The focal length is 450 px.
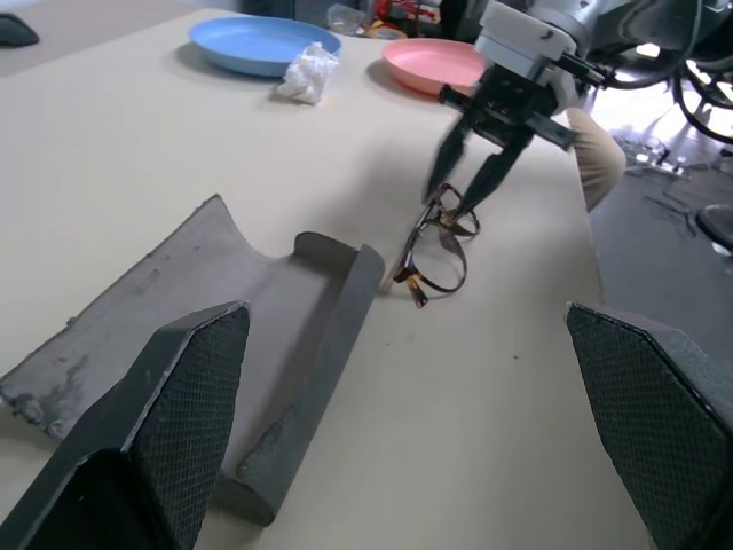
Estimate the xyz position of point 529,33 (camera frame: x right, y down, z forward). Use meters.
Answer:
(0.089, -0.133, 0.245)

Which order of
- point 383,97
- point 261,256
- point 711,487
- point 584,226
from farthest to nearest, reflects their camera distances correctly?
1. point 383,97
2. point 584,226
3. point 261,256
4. point 711,487

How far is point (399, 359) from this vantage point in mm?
243

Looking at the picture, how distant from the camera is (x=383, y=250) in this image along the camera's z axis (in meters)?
0.311

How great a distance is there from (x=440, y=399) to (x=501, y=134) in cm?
19.2

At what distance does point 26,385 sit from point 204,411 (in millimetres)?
162

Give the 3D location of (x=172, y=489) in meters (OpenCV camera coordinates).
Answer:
(-0.028, 0.031, 0.065)

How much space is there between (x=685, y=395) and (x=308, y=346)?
0.195 meters

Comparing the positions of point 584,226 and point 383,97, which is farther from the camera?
point 383,97

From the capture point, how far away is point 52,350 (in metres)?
0.203

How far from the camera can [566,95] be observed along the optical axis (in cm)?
28.8

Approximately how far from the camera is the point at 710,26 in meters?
0.304

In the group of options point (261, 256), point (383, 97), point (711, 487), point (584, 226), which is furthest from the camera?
point (383, 97)

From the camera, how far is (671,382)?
0.220 feet

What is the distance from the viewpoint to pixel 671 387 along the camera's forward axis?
6.7 cm

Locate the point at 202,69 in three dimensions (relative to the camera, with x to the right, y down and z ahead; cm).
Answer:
(-19.7, -25.0, 53.9)

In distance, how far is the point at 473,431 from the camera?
21.6cm

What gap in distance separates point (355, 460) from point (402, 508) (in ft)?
0.091

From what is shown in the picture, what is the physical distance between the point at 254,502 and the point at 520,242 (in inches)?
10.09

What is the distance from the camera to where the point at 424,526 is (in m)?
0.180

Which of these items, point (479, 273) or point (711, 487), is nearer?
point (711, 487)

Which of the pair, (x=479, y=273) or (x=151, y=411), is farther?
(x=479, y=273)

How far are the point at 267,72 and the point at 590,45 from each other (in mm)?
364
